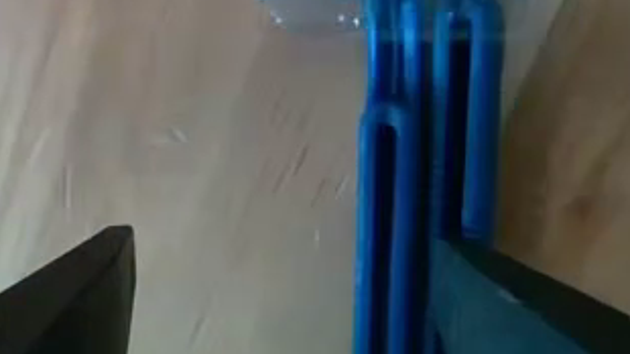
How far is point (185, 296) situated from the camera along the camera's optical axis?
0.122 m

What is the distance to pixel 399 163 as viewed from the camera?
107 millimetres

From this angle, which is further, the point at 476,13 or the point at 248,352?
the point at 248,352

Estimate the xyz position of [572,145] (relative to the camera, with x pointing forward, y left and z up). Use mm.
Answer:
(113, -41, 5)

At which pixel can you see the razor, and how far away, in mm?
[413, 192], 107 mm

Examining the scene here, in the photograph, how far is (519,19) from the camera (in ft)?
0.361

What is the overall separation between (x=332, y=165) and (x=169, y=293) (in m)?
0.039

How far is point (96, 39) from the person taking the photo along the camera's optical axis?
11.5 centimetres

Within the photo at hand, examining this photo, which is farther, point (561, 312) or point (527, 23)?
point (527, 23)

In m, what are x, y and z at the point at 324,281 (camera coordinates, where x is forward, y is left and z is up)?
(0.120, -0.001, -0.019)

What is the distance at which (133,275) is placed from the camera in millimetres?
103

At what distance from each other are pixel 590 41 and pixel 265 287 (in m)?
0.068

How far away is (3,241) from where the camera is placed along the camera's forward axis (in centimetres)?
12.3

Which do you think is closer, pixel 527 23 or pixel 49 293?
pixel 49 293

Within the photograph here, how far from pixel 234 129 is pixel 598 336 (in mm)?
66

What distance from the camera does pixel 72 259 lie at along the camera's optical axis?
0.294ft

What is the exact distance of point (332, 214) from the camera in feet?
0.387

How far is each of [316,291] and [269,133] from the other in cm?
3.0
